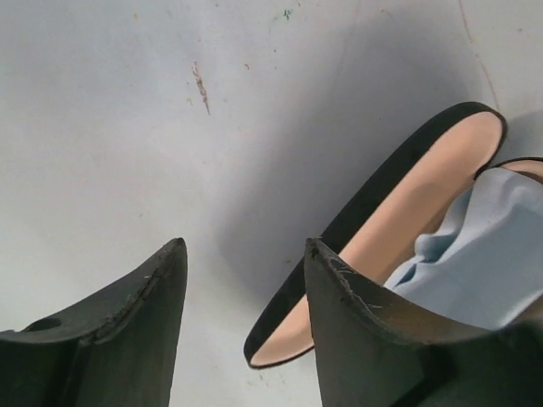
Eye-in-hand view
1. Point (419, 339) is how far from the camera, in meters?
It's 0.053 m away.
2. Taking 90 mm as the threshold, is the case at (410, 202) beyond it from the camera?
yes
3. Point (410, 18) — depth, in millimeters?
164 mm or so.
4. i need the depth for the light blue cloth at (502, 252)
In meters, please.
The light blue cloth at (502, 252) sits about 0.179 m away.
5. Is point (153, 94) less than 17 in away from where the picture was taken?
yes
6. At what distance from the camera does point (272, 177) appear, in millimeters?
Roughly 196 mm from the viewpoint.
